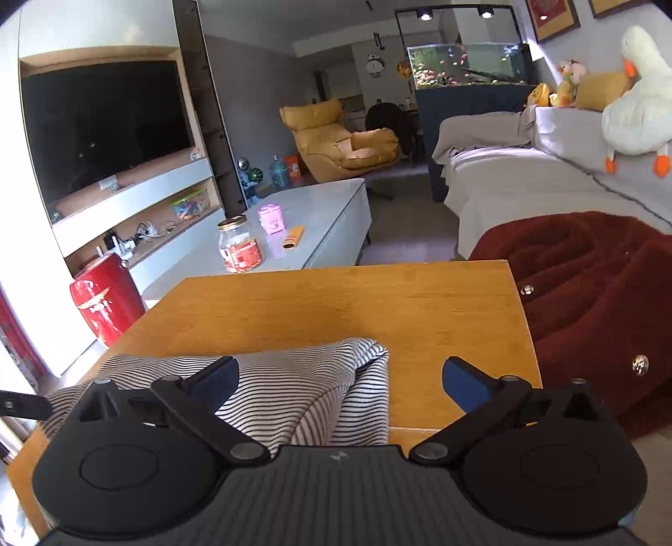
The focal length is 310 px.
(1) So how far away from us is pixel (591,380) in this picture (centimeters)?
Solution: 19.9
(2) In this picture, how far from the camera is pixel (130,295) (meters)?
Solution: 0.944
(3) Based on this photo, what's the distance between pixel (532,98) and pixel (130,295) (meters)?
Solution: 2.574
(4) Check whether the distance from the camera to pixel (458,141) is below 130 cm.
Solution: no
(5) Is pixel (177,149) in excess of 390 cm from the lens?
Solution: no
